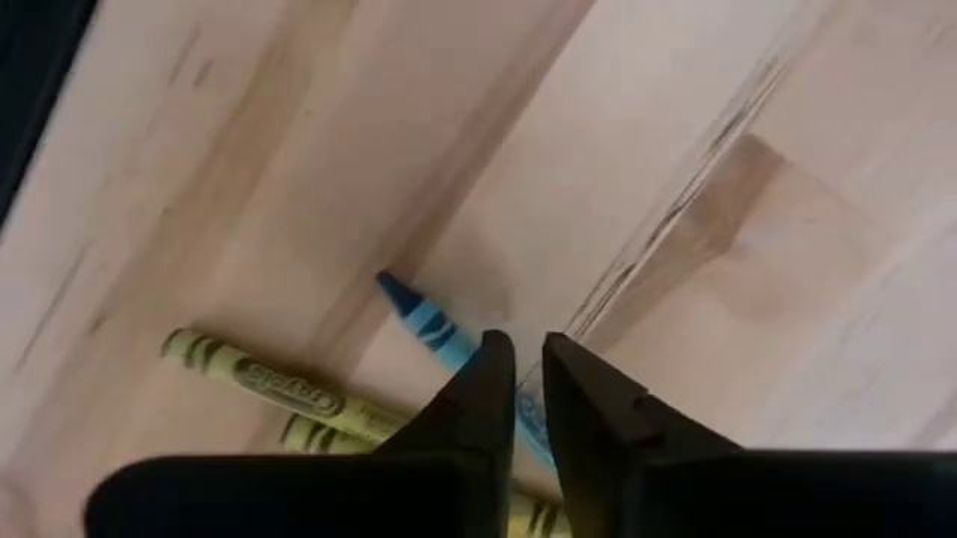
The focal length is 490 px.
left or right for the blue crayon at (426,317)
Options: right | left

left

